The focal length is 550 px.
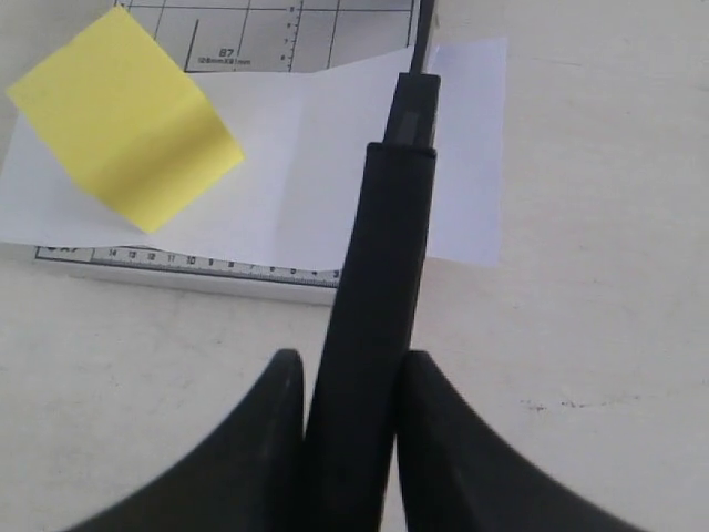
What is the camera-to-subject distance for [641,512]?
23.2cm

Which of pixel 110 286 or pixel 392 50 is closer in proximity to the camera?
pixel 392 50

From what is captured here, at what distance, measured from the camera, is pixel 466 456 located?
0.077m

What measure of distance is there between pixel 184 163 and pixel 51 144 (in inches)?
2.03

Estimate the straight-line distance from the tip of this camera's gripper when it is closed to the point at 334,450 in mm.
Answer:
18

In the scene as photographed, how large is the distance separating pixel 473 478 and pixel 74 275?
0.281 metres

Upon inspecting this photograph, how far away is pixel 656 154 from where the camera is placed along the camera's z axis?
0.281 metres

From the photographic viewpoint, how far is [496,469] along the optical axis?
0.243 feet

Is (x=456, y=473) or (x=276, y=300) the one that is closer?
(x=456, y=473)

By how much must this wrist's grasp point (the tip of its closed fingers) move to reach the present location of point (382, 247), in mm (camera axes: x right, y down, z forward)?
(8, -32, 2)

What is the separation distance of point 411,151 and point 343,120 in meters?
0.133

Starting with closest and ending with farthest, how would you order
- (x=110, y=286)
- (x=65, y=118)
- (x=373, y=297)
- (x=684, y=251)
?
1. (x=373, y=297)
2. (x=65, y=118)
3. (x=684, y=251)
4. (x=110, y=286)

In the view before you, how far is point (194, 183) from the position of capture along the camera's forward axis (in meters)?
0.261

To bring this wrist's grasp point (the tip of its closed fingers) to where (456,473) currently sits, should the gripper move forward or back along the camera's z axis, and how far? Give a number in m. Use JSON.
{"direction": "back", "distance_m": 0.048}

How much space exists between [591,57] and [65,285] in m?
0.316

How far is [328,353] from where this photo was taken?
0.110m

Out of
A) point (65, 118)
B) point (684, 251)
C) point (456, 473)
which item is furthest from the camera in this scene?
point (684, 251)

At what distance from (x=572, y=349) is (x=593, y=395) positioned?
0.021 meters

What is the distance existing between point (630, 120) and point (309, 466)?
26.2cm

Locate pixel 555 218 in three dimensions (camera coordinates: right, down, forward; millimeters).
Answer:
(104, -8, 278)

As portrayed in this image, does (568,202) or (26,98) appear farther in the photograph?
(568,202)

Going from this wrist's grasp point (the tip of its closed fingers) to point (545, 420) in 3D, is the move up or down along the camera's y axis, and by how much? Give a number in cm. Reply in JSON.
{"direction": "down", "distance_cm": 4.9}

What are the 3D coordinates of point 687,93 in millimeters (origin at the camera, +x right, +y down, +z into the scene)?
(177, -74, 289)

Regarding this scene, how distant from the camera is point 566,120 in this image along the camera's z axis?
0.294 meters

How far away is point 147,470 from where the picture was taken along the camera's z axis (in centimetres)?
26.8

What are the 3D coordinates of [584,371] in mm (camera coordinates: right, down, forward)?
(108, 63, 253)

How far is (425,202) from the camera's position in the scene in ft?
0.437
